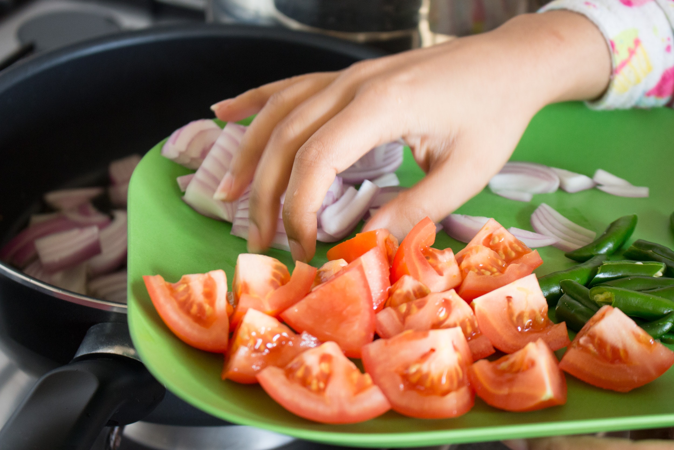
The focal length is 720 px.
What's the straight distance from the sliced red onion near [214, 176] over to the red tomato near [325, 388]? ~14.7 cm
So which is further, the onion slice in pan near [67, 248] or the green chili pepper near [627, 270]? The onion slice in pan, by depth.
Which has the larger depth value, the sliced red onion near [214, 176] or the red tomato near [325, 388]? The more distant is the sliced red onion.
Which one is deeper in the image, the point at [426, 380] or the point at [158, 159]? That's the point at [158, 159].
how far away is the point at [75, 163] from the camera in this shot It's 48.4 cm away.
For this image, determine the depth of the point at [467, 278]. The camera is 31.4 cm from the point at [467, 278].
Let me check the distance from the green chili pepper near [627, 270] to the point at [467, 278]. My estimate is 7.6 cm.
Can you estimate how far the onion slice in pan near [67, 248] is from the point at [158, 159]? Close to 8.7 cm.
